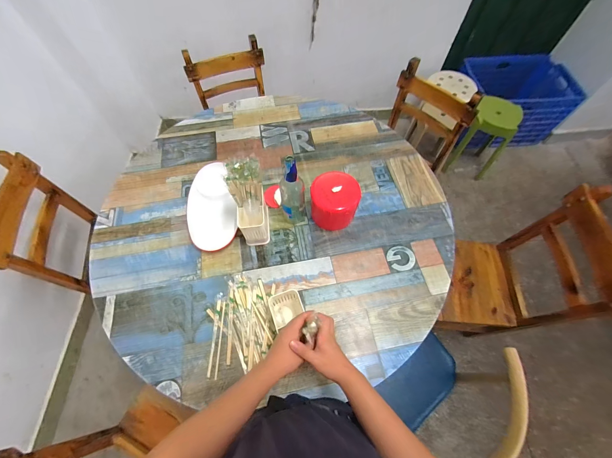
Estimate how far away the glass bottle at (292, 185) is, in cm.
76.8
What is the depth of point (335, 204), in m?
0.771
